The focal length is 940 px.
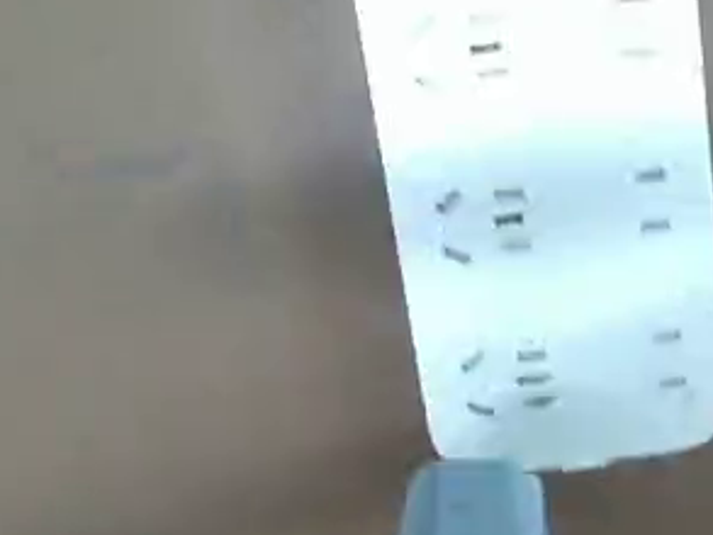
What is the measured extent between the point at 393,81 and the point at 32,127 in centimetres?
10.1

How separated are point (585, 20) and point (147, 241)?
131mm

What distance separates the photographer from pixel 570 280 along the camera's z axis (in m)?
0.234

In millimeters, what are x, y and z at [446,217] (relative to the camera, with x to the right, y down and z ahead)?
(23, -12, 237)

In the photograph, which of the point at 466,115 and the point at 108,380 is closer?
the point at 466,115

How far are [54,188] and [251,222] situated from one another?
0.053 m

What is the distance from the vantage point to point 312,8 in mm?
254

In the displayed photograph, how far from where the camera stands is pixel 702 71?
0.221m

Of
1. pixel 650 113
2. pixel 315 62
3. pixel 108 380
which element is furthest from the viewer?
pixel 108 380

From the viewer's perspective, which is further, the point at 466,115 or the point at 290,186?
the point at 290,186

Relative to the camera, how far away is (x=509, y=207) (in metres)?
0.233

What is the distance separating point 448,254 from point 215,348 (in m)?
0.077

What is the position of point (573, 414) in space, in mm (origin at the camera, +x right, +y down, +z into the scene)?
(57, 39, 240)

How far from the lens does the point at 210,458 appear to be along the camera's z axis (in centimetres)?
28.2

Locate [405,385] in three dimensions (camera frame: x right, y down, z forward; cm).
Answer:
(1.4, 3.4, 26.9)

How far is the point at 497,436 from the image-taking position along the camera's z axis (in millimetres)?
245

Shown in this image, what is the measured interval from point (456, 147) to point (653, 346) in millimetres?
71

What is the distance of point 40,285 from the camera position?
0.279 meters

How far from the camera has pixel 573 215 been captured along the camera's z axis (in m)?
0.231

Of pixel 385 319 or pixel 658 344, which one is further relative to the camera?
pixel 385 319

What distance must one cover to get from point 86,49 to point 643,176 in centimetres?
14.7

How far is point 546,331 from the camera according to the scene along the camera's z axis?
237 millimetres

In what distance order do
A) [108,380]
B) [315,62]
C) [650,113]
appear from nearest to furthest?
1. [650,113]
2. [315,62]
3. [108,380]
